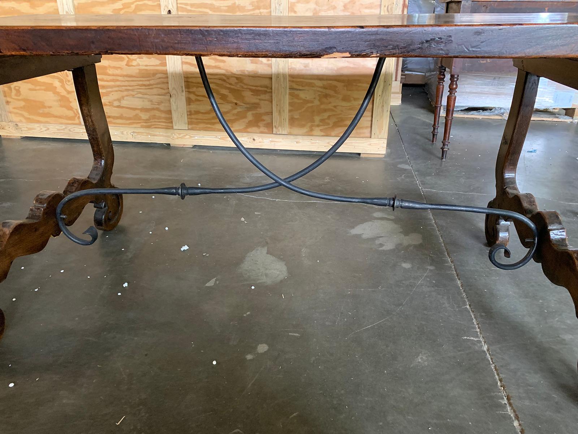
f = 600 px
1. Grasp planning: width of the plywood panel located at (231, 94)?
0.44 metres
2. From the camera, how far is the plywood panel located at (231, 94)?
2.97 metres
